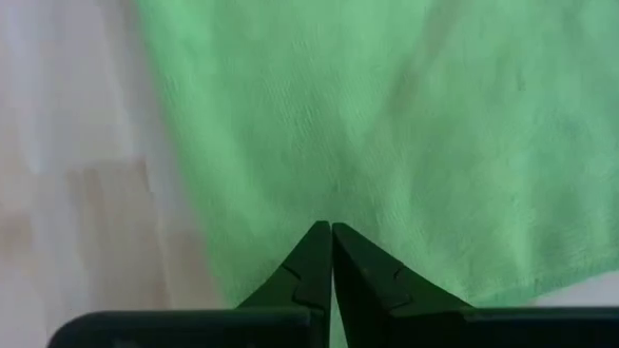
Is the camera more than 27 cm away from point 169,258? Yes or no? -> no
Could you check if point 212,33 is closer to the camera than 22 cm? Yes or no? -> yes
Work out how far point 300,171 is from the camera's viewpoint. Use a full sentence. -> Point 300,171 appears at a camera distance of 12.7 cm.
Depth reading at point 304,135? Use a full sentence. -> Point 304,135 is at a depth of 12.8 cm.
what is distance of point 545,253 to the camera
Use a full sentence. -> The distance between the lens and point 545,253 is 12.9 cm.
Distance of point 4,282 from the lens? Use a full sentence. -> The camera's distance to point 4,282 comes out to 11.7 cm.
